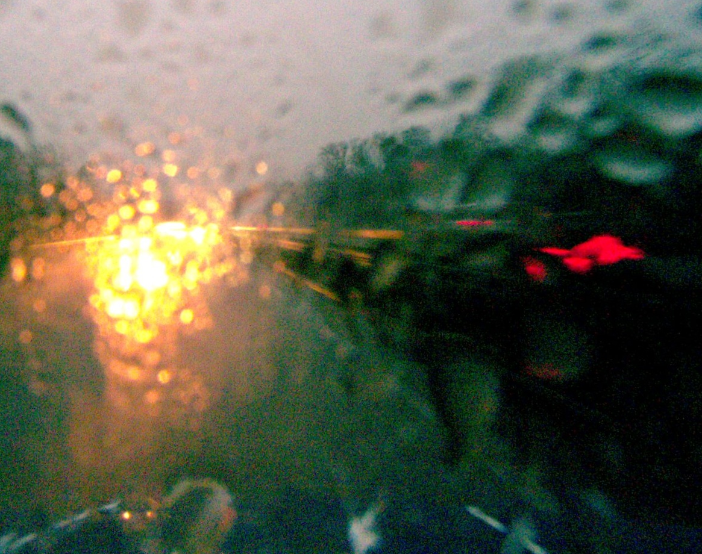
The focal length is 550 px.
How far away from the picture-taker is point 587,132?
49789mm

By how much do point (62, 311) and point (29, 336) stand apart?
8.17ft

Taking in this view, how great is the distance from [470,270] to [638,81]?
4661cm

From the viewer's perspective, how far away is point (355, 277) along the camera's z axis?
1536 cm

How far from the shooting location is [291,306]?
11.0m

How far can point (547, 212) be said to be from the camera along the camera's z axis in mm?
20532

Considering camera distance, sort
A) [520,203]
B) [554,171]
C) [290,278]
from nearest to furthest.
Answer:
1. [290,278]
2. [520,203]
3. [554,171]

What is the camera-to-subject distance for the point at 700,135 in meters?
42.1

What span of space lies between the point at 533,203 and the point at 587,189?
1264 inches

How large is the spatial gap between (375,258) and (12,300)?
877 centimetres

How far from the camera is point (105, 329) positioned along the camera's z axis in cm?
848

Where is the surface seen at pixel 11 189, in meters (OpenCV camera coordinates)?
(-26.29, -6.65, 37.53)

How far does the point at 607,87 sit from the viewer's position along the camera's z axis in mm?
50459

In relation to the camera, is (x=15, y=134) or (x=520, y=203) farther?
(x=15, y=134)

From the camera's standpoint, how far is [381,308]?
1018cm

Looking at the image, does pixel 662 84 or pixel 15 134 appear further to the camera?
pixel 15 134

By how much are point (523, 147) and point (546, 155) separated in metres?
2.35

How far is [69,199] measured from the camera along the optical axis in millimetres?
65802

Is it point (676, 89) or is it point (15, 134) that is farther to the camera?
point (15, 134)

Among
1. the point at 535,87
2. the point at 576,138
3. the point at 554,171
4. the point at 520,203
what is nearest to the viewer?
the point at 520,203

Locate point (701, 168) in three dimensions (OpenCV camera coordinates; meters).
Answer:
(20.95, -7.05, 41.68)

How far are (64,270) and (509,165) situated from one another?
186 feet

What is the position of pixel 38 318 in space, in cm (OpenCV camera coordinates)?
(-570, 83, 914)
